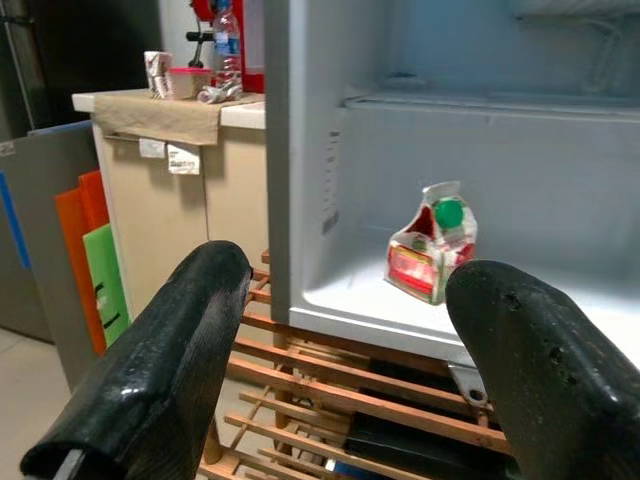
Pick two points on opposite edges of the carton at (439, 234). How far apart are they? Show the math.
Actual span ≈ 11.2 cm
Endpoints: (403, 290), (463, 199)
Span in pixels = √((463 - 403)² + (290 - 199)²) = 109 px
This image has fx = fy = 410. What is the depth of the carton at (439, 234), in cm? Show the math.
Depth = focal length · actual span / span in pixels = 410 · 11.2 / 109 = 42.1 cm
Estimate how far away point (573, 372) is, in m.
0.061
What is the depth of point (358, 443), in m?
0.499
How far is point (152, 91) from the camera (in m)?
0.914
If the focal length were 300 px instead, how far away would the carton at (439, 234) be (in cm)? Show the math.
Depth = focal length · actual span / span in pixels = 300 · 11.2 / 109 = 30.8 cm
